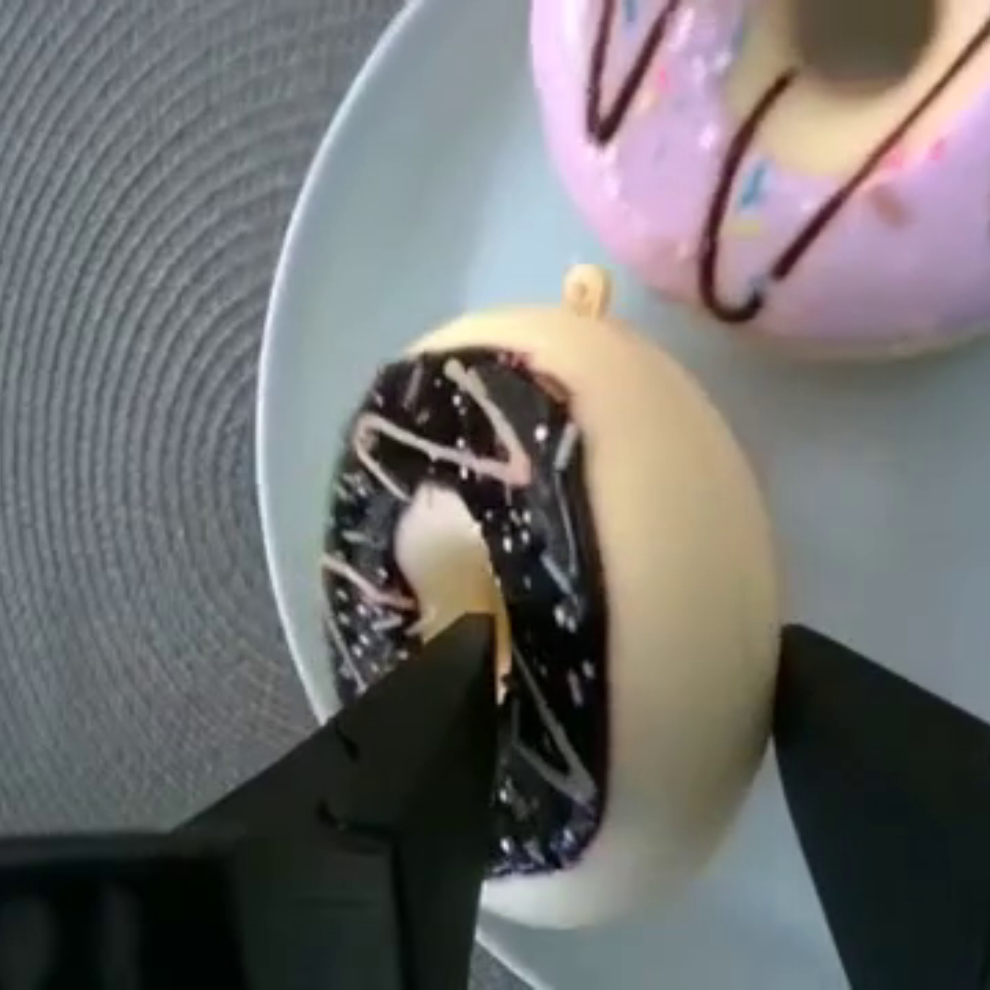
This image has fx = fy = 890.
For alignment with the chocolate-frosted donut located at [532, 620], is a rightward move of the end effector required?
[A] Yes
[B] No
B
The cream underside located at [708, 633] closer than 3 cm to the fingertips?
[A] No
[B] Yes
B
